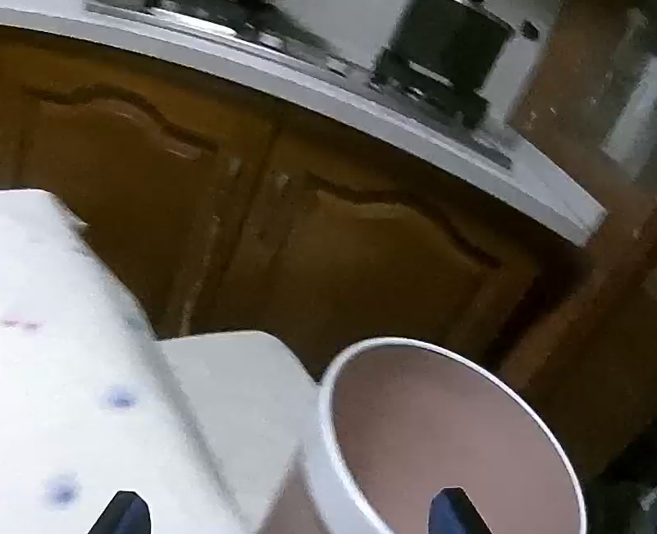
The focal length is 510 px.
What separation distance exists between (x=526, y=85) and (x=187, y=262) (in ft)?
2.955

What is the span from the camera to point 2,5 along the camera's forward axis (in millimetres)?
603

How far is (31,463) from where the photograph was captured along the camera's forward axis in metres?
0.187

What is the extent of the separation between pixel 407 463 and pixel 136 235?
21.83 inches

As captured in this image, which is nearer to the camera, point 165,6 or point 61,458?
point 61,458

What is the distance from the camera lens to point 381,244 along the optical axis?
755mm

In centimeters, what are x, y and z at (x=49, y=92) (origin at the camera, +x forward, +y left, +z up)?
(65.4, 40.6, 28.5)

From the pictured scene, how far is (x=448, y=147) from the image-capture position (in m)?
0.679

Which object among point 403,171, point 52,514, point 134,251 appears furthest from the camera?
point 134,251

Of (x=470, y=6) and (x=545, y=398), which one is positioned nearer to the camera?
(x=545, y=398)

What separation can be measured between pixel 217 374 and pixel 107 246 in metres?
0.329

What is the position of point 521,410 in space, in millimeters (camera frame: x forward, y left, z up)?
(362, -151, -105)

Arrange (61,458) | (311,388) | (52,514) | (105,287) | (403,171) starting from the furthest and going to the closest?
(403,171) > (311,388) > (105,287) > (61,458) > (52,514)

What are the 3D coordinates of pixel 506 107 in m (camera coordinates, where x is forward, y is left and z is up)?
(1.168, -0.440, 0.411)

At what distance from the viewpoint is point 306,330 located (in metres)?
0.833

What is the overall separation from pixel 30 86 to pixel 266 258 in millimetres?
467

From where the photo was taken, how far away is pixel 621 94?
838 millimetres

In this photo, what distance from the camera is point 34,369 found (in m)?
0.230

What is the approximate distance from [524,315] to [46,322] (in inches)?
30.14

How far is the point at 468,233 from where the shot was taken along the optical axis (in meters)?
0.737

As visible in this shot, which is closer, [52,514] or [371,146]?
[52,514]

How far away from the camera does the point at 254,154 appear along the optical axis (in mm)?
700

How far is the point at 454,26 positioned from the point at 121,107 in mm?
570
